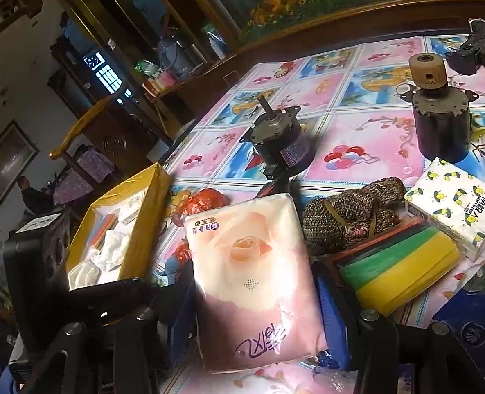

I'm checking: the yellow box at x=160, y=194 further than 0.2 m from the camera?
yes
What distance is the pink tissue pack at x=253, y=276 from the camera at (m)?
about 0.103 m
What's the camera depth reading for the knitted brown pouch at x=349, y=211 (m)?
about 0.164 m
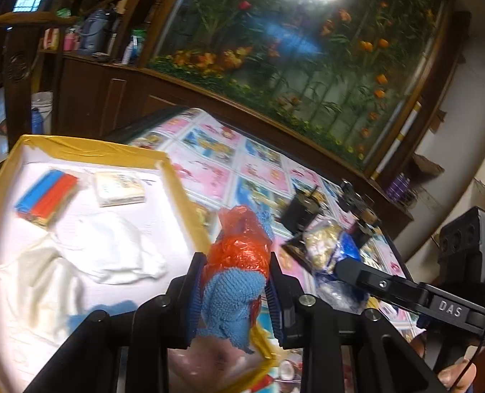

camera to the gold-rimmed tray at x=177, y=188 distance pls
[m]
about 0.283 m
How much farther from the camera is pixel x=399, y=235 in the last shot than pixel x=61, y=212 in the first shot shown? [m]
1.417 m
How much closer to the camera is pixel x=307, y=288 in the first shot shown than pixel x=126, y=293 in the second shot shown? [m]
0.070 m
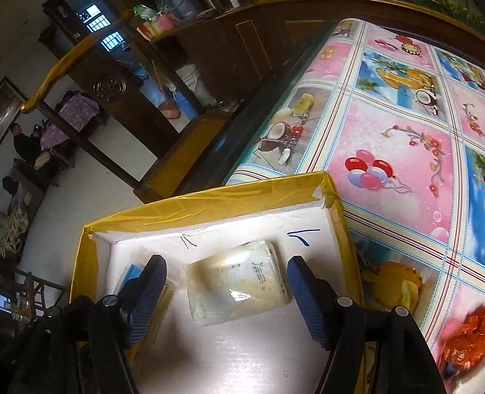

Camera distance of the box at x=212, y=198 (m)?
about 0.150 m
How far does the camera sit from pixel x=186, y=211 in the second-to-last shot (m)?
about 0.263 m
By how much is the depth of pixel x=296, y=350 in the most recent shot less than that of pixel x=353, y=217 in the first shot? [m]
0.052 m
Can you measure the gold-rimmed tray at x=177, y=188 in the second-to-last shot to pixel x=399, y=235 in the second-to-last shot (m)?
about 1.983 m
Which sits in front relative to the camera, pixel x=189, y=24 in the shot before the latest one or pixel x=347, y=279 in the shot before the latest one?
pixel x=347, y=279 in the shot before the latest one
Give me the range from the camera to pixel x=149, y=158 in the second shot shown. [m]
about 0.314 m
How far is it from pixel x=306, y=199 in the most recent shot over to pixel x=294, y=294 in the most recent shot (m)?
about 0.072 m
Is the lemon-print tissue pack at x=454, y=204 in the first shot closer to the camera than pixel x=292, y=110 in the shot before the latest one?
yes
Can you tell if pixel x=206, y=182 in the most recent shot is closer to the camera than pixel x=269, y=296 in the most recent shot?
no
